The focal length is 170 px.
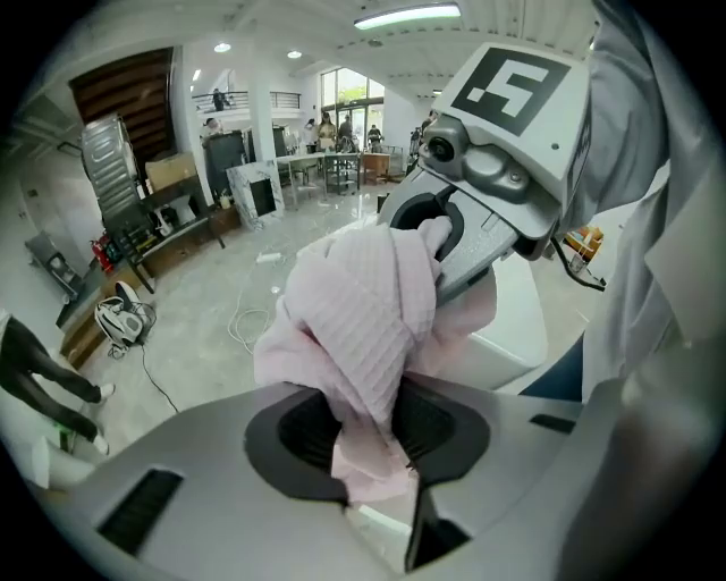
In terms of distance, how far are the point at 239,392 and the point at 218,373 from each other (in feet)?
0.605

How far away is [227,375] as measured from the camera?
2.344ft

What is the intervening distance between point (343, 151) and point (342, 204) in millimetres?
1347

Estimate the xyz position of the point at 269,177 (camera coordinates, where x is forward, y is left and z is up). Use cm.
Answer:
(172.2, 116.4, 137.3)

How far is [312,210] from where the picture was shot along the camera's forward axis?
2438 mm

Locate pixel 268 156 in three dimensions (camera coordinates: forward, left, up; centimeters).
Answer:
(186.1, 135.2, 188.0)

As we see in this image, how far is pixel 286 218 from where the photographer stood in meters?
2.199

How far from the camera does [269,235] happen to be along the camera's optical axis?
1.823 metres

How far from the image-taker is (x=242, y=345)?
85.0 centimetres

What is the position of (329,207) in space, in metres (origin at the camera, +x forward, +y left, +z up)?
(2.563, 0.561, 1.323)

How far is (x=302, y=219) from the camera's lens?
2163mm

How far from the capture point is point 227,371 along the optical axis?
0.728 m

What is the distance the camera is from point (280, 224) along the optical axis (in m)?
2.064

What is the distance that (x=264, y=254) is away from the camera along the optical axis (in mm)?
1522
